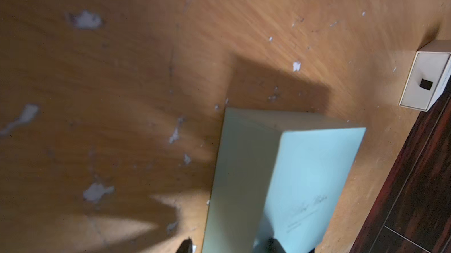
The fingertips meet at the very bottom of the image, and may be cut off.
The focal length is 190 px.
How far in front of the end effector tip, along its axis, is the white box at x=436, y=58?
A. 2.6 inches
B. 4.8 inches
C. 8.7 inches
C. 8.7 inches

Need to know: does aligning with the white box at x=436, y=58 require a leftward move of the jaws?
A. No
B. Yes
A. No

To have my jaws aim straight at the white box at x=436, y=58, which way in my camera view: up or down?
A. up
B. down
A. up

